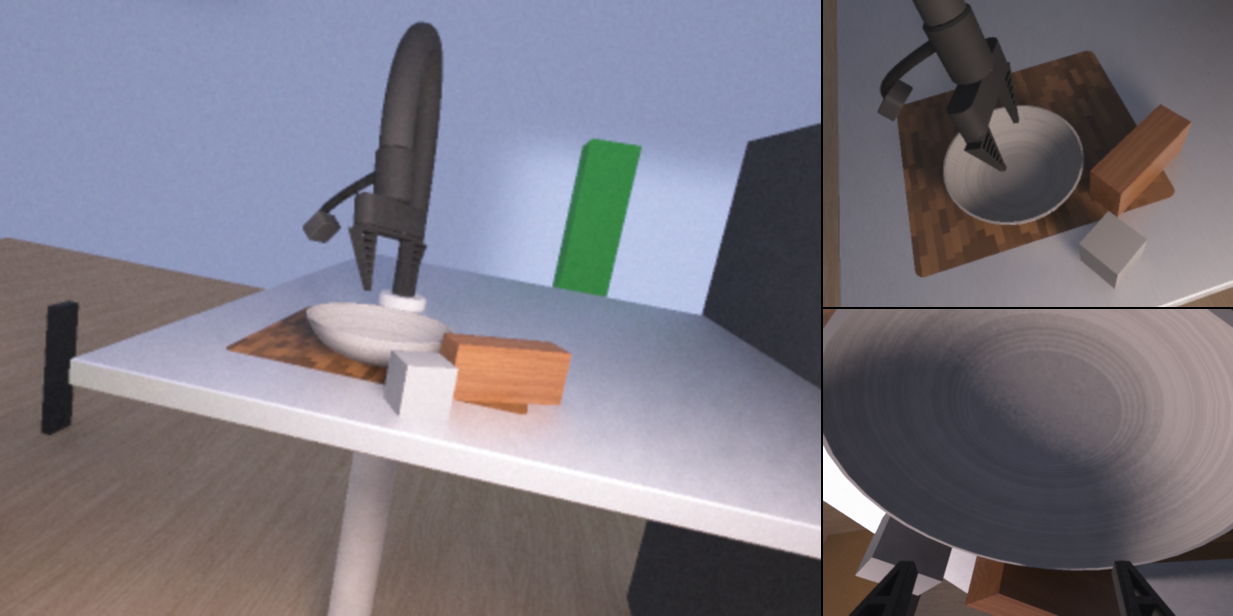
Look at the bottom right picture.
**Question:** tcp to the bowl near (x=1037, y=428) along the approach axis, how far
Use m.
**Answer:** 0.081m

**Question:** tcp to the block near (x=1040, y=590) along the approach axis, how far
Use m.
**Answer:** 0.059m

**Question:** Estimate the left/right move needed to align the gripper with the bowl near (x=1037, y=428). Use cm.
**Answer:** right 1.1cm

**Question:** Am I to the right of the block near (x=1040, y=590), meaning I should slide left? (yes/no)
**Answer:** no

